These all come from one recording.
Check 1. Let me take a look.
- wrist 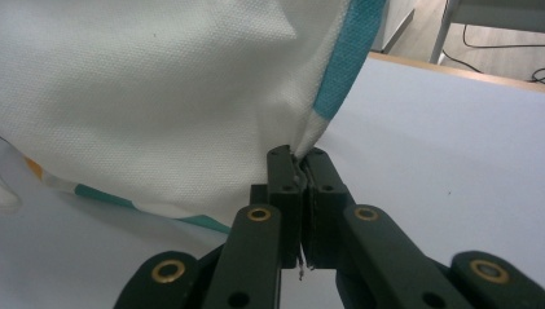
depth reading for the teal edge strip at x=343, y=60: 9.0 centimeters
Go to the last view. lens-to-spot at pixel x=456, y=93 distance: 32.9 centimeters
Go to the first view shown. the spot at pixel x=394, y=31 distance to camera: 176.0 centimeters
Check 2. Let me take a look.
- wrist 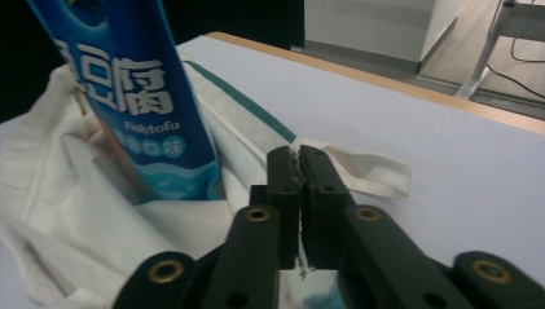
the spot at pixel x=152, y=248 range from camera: 19.8 centimeters
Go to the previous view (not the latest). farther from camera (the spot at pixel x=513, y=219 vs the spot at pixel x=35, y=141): the spot at pixel x=513, y=219
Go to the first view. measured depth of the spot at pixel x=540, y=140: 26.8 centimeters
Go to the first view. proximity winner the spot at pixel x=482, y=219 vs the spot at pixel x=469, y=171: the spot at pixel x=482, y=219
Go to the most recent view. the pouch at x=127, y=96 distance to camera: 17.0 centimeters
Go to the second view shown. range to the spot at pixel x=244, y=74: 46.4 centimeters
